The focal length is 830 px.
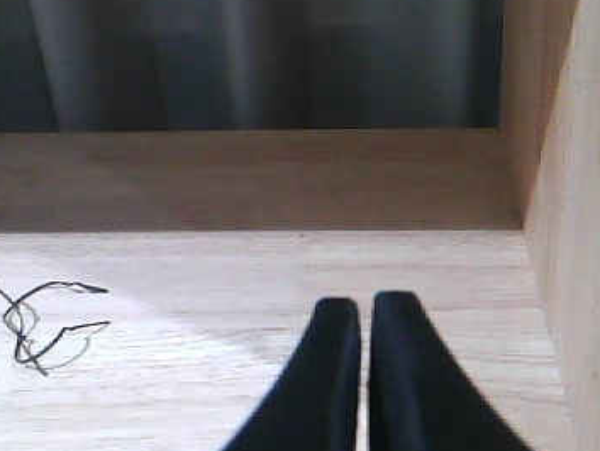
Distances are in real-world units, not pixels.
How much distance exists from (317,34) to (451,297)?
0.29 metres

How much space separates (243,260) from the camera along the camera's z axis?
41.5 centimetres

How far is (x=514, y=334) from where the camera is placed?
35.3cm

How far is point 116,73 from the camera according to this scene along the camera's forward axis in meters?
0.62

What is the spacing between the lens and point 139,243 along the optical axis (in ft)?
1.43

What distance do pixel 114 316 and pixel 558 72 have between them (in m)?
0.22

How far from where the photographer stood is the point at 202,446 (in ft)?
1.04

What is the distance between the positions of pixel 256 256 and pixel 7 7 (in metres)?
0.32

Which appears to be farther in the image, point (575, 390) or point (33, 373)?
point (33, 373)

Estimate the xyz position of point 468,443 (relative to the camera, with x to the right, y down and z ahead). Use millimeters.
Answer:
(16, 20, 80)

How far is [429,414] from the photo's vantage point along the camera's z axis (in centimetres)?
8.5

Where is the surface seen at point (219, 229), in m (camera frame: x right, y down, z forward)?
(-0.042, 0.002, 0.442)

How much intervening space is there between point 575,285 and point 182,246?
0.20 meters

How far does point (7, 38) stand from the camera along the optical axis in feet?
2.04

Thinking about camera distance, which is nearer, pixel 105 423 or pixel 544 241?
pixel 105 423

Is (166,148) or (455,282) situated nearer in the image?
(455,282)

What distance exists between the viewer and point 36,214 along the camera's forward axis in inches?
18.48

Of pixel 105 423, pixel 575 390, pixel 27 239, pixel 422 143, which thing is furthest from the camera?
pixel 422 143

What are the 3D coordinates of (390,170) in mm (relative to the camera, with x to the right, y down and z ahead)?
(53, -32, 487)

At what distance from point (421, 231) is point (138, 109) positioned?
0.29m

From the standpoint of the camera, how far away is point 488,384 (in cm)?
32.6

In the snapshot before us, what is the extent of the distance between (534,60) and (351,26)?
0.23 metres

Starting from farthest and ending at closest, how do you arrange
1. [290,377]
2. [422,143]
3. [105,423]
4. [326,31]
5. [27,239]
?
[326,31] > [422,143] > [27,239] > [105,423] > [290,377]
